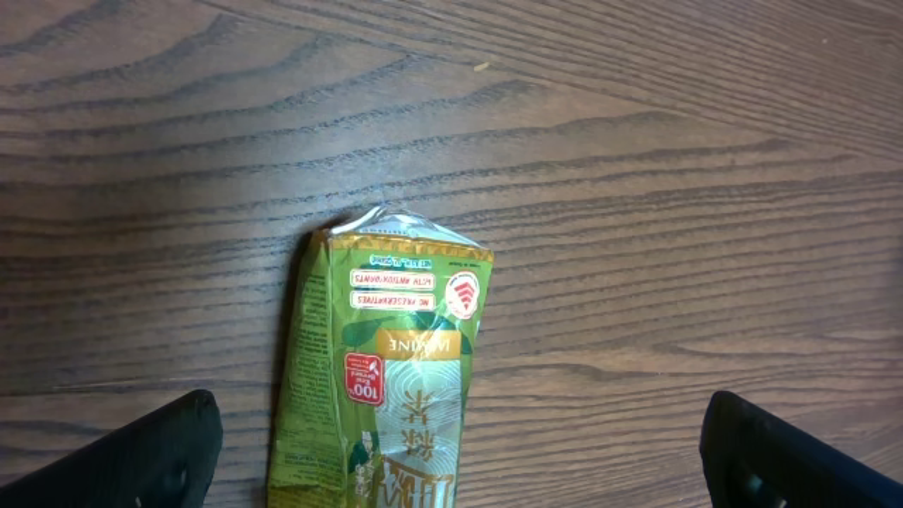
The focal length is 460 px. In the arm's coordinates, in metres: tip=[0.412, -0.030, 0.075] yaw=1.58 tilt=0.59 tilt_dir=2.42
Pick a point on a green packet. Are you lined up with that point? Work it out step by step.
Green packet: at (392, 281)
Going straight down, the gripper lands at: (395, 370)
Offset right in the picture ≈ 0.000 m
Offset up in the picture ≈ 0.025 m
Picture right, in the arm's axes = (cos(yaw), sin(yaw)) = (cos(1.58), sin(1.58)) = (-0.009, 1.000)
Picture up, in the arm's axes = (-sin(yaw), cos(yaw)) = (-1.000, -0.009)
Move = offset right × picture right + offset up × picture up = 0.000 × (-0.009, 1.000) + 0.025 × (-1.000, -0.009) = (-0.025, 0.000) m
Target = tip + move = (0.412, -0.030) + (-0.025, 0.000) = (0.387, -0.030) m
Distance to move = √((-0.025)² + 0.000²) = 0.025 m
Lined up (within 0.02 m)? 0.025 ≥ 0.02, so no
